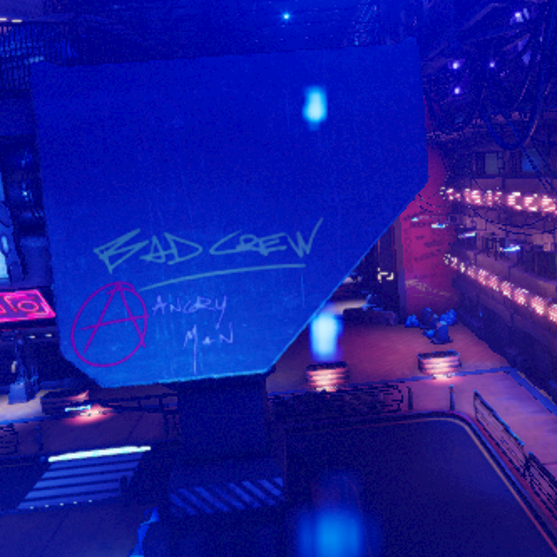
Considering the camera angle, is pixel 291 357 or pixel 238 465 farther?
pixel 291 357

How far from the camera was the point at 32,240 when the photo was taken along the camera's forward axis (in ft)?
35.1

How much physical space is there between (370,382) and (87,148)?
72.3 feet

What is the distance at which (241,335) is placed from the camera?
10.7 metres

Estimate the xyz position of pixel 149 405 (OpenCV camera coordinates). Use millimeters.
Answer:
(-6453, 6252, 29233)

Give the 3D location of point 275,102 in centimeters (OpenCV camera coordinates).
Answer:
(-5, -337, 984)

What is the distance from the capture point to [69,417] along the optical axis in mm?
28952

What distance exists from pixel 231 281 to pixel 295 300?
1279 millimetres

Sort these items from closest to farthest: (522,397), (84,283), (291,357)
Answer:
(84,283) < (522,397) < (291,357)

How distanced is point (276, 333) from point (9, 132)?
20.7 feet

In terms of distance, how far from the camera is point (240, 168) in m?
10.1

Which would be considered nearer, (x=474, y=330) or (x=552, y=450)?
(x=552, y=450)

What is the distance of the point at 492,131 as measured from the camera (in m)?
12.4

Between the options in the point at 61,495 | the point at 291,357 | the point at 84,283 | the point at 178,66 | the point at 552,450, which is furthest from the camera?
the point at 291,357

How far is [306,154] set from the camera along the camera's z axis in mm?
10027

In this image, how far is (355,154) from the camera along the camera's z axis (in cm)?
1001

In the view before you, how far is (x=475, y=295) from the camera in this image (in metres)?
32.9

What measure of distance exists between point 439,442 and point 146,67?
18902 mm

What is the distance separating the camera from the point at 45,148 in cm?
1008

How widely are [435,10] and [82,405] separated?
14.2 m

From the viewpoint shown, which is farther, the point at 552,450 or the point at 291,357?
the point at 291,357

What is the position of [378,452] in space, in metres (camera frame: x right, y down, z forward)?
(4.12, 6.80, 22.42)

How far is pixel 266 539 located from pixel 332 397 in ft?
38.5
